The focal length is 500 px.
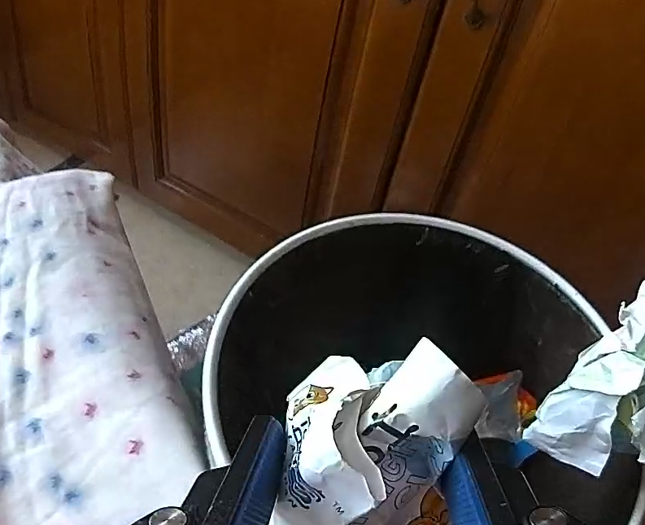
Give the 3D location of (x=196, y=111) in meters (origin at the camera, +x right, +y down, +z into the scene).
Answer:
(-0.182, -0.216, 0.684)

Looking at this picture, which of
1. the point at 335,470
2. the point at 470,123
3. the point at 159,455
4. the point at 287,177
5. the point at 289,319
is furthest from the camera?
the point at 287,177

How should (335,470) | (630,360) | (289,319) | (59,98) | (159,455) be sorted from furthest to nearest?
(59,98) > (289,319) > (159,455) > (630,360) > (335,470)

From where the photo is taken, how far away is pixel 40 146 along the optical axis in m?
1.016

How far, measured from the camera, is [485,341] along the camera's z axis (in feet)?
0.919

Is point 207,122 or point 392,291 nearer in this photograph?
point 392,291

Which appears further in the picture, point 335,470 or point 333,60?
point 333,60

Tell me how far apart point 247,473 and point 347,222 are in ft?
0.546

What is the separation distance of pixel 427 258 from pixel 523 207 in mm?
295

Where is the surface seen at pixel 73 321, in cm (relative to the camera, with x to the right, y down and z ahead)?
(-11.6, 2.6, 21.2)

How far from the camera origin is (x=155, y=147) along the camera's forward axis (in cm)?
78.5

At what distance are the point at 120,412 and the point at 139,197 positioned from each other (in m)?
0.817

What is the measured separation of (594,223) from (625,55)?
18.3 centimetres

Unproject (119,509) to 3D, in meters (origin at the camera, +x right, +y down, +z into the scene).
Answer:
(-0.077, 0.089, 0.160)

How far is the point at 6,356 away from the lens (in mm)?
195

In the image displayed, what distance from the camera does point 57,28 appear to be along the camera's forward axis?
728 millimetres

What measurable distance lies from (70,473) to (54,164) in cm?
100.6

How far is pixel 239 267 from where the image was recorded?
84.8 centimetres

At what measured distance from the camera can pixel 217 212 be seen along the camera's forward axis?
0.798 metres

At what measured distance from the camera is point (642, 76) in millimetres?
354

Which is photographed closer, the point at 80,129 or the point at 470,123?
the point at 470,123

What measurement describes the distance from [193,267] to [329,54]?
46.2 cm

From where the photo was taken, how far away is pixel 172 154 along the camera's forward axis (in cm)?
77.2
